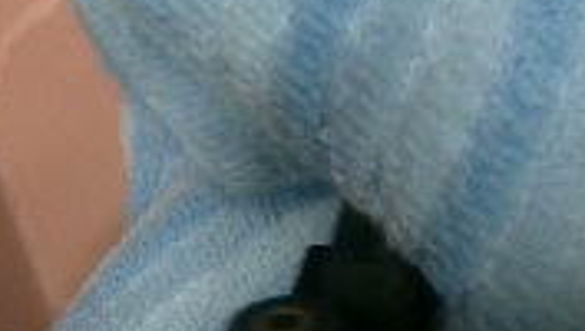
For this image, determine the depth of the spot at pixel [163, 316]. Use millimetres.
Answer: 99
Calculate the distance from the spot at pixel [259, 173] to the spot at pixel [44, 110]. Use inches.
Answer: 2.7
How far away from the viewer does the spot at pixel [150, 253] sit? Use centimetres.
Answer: 10.8
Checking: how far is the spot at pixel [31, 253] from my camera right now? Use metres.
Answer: 0.156
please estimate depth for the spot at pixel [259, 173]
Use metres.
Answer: 0.101
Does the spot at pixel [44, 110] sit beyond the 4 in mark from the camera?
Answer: Yes
